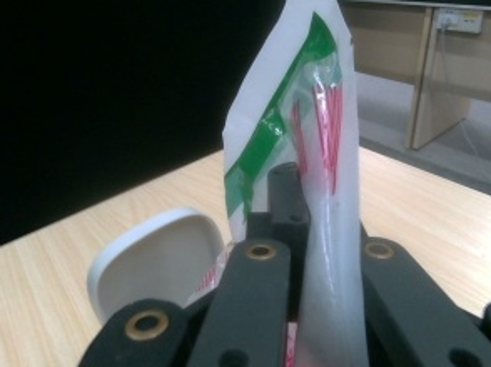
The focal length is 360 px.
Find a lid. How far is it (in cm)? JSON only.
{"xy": [162, 259], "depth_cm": 18.9}
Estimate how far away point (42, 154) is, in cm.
61.8
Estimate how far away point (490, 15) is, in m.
1.35
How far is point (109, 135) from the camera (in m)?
0.68
